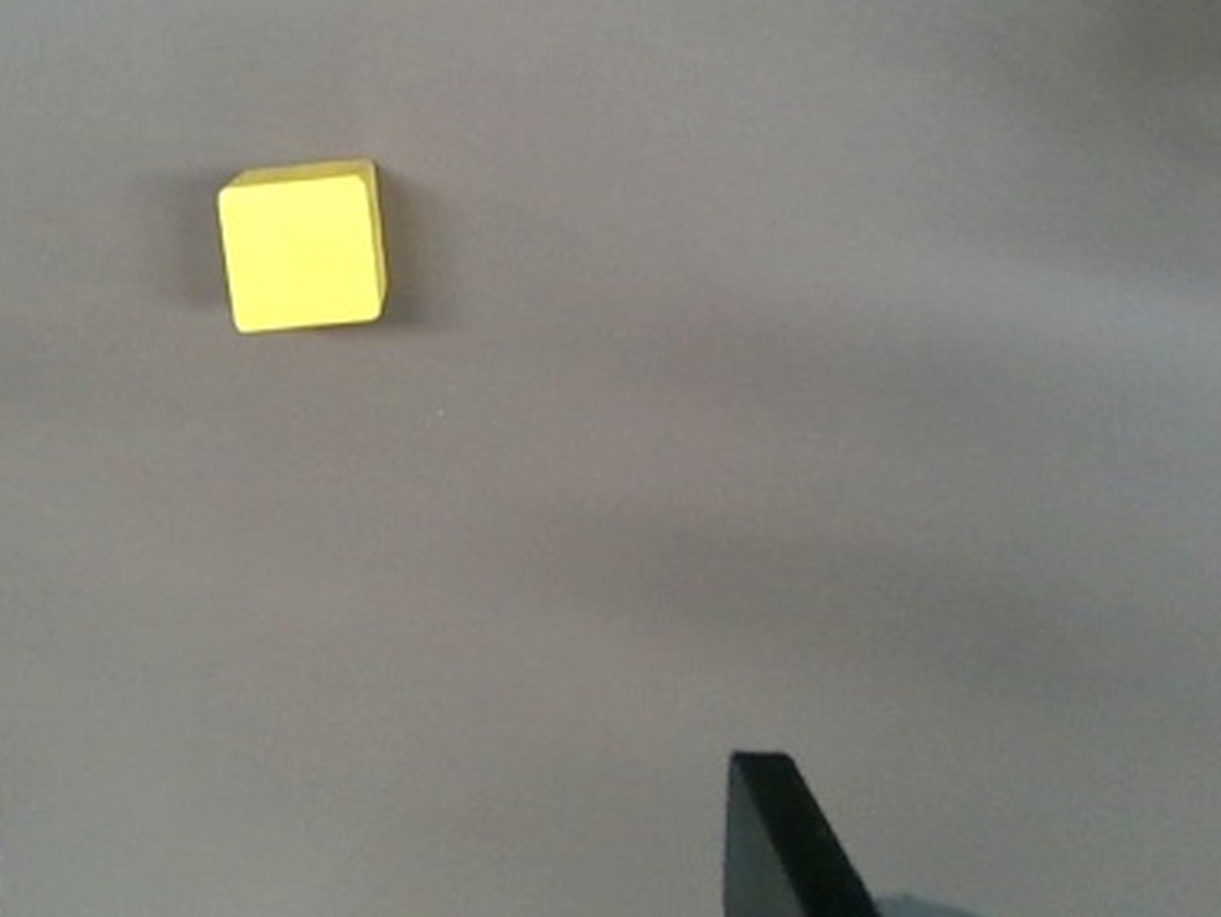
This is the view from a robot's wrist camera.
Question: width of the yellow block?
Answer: 5.3 centimetres.

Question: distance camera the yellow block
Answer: 41.7 centimetres.

